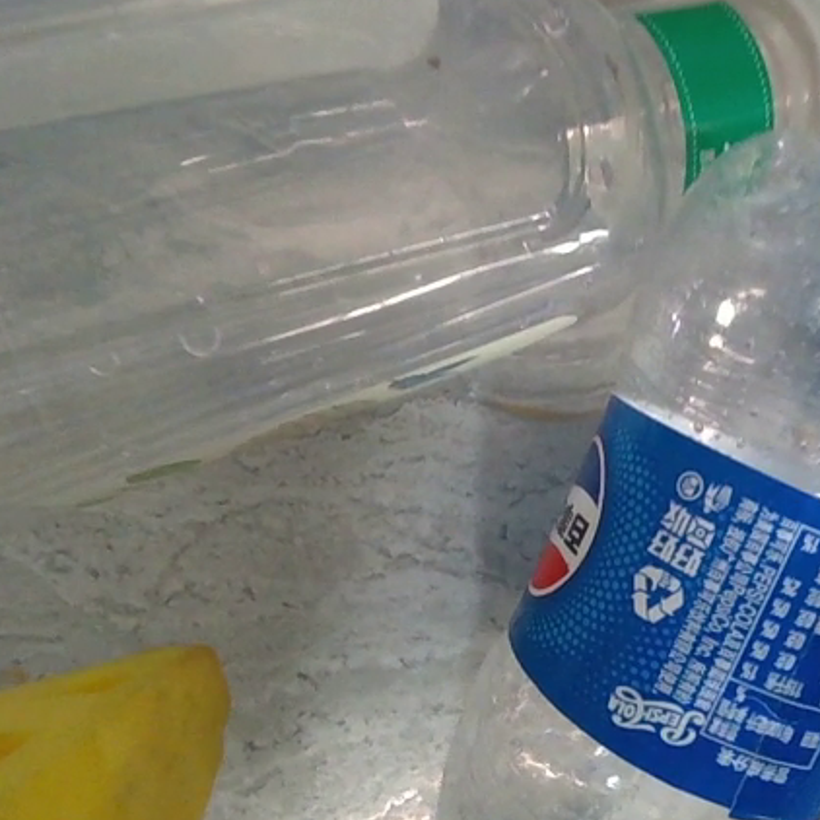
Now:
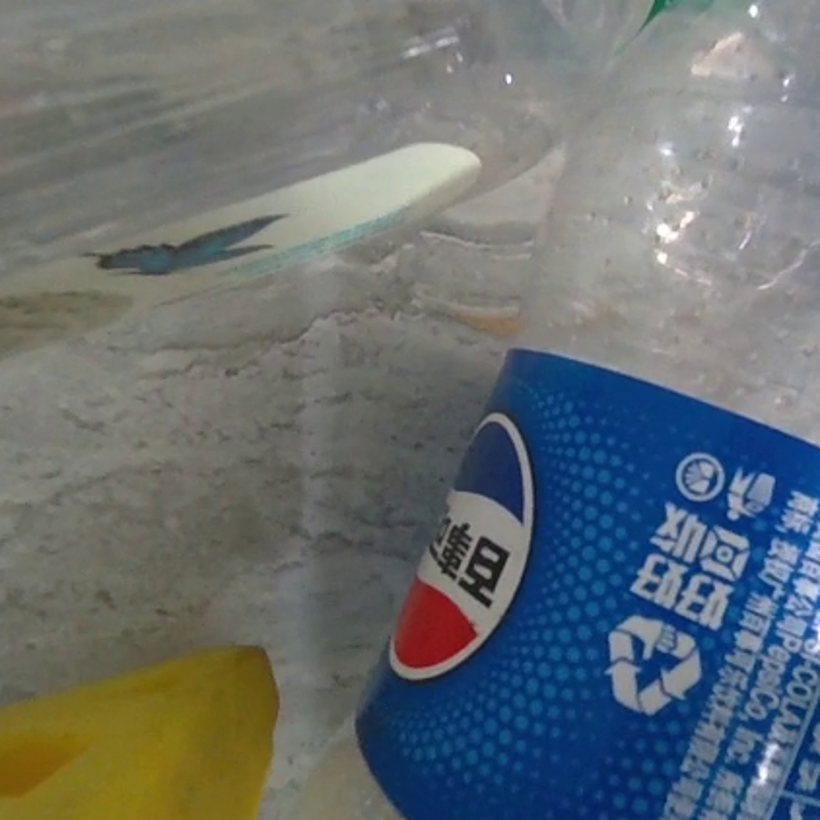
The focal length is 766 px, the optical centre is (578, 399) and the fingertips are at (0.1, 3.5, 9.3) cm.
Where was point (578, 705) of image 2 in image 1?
[615, 614]
